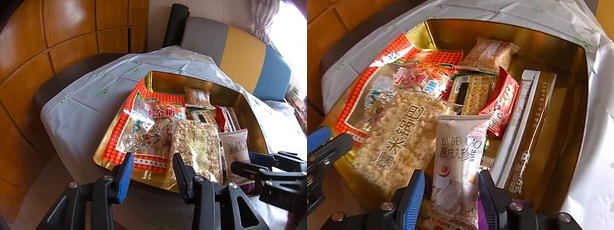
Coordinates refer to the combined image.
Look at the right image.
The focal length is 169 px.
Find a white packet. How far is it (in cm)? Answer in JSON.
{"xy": [457, 157], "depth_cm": 11.6}
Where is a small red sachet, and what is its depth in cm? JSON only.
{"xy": [504, 102], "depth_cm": 16.2}
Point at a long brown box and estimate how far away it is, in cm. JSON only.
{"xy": [531, 124], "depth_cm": 14.9}
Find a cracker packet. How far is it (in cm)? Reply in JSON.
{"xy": [471, 93], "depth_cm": 18.7}
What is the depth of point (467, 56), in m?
0.221
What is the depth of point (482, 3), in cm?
36.2
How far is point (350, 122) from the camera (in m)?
0.210
